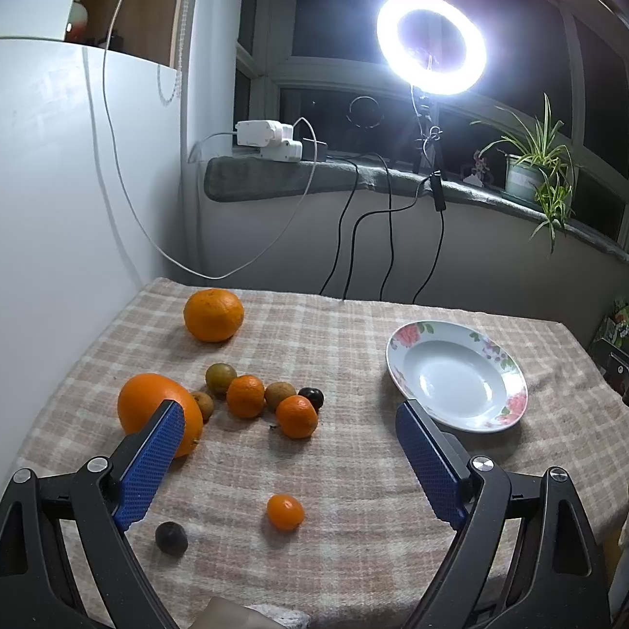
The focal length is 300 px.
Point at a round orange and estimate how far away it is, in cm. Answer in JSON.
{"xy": [213, 313], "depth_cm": 32.9}
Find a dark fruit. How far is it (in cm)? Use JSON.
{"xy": [170, 536], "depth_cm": 14.4}
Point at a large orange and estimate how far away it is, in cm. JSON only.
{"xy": [143, 392], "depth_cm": 20.2}
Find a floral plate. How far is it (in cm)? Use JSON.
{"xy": [463, 379], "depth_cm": 30.2}
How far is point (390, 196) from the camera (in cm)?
48.0
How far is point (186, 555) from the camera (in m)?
0.149
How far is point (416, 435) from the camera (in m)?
0.089
